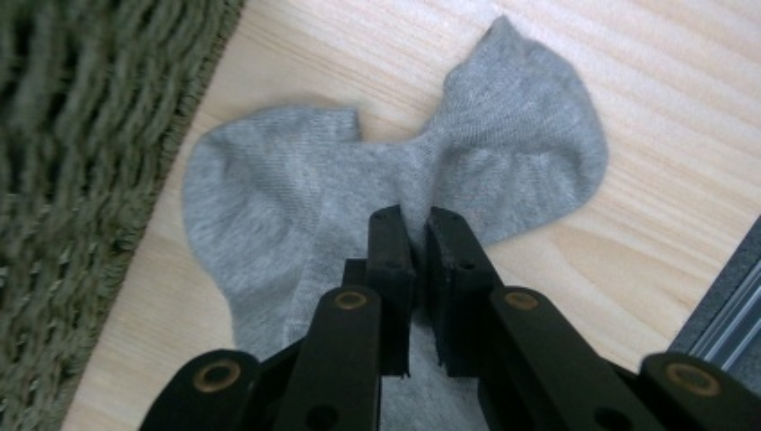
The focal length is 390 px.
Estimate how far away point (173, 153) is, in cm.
13.1
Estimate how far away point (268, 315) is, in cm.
12.9
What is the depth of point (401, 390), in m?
0.10
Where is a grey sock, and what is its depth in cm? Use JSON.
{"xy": [377, 169], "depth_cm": 10.1}
